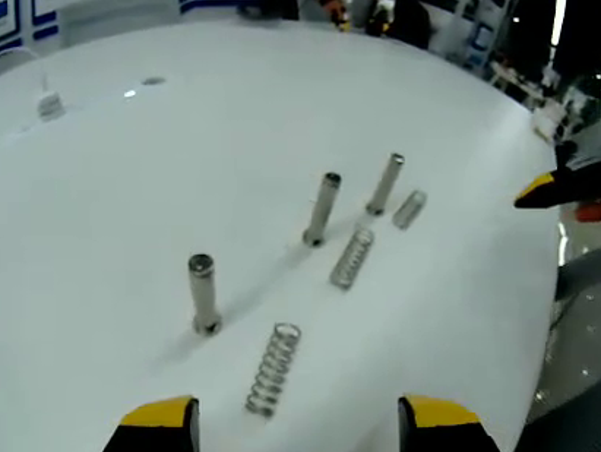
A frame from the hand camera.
the spot at pixel 410,38 depth estimate ... 1.95 m.
the spot at pixel 180,334 to the spot at pixel 221,29 straight line ... 0.94 m.
Distance (the spot at pixel 378,382, the spot at pixel 358,318) ... 0.04 m.
straight-line distance the spot at pixel 322,144 to the spot at pixel 307,97 ... 0.14 m.
depth diff the spot at pixel 358,318 - the spot at pixel 180,334 ... 0.03 m.
